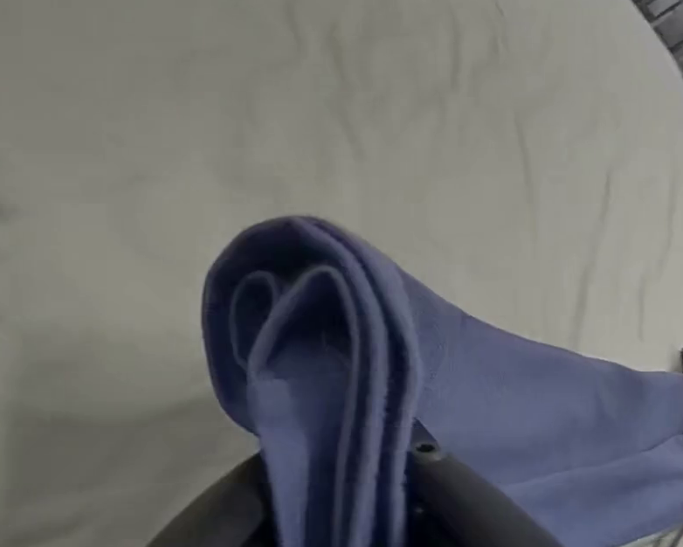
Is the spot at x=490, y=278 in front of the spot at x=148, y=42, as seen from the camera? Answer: no
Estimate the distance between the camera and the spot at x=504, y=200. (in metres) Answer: 0.338
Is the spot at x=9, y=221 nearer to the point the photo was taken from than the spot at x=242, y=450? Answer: yes
